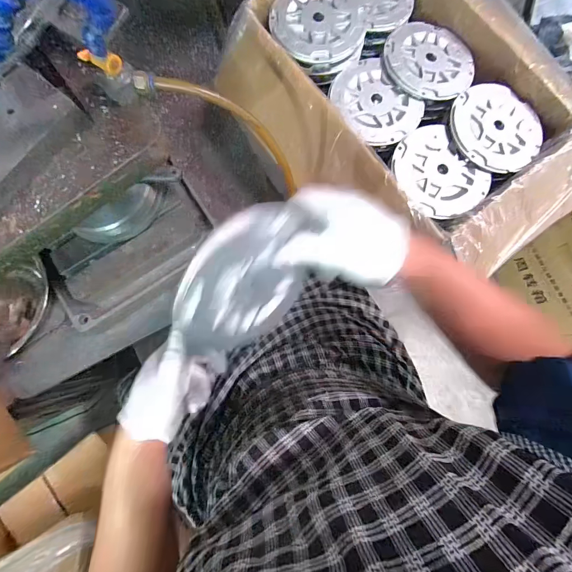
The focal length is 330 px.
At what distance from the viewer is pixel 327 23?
18.55 inches

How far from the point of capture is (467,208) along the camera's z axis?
45.8 centimetres

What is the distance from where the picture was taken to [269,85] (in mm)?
488

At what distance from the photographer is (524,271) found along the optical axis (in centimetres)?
102.5

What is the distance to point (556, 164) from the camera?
45.3 cm

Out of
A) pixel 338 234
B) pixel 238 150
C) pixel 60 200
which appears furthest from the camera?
pixel 238 150

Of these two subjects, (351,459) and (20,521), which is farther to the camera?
(20,521)

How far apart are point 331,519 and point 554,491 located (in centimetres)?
12.3

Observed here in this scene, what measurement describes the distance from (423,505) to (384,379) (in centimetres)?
30.2

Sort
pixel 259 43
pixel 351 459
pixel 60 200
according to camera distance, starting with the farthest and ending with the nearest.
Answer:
1. pixel 259 43
2. pixel 60 200
3. pixel 351 459

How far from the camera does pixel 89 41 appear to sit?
27.5 centimetres

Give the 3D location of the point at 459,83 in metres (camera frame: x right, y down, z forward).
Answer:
(0.253, -0.295, 0.484)

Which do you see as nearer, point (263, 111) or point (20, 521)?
point (263, 111)

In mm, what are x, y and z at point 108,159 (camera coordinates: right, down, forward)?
(-177, -127, 332)

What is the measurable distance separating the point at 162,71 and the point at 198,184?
264mm

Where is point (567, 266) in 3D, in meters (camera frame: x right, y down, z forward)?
(0.755, -0.052, 0.891)

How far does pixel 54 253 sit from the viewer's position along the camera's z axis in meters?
0.561

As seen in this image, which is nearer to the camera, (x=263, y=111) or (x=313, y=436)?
(x=313, y=436)

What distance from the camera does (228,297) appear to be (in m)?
0.285

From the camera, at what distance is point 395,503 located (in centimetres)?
19.9

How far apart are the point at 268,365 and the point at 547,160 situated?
1.610 ft

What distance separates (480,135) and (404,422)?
0.418 m

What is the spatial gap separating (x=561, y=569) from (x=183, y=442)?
477mm
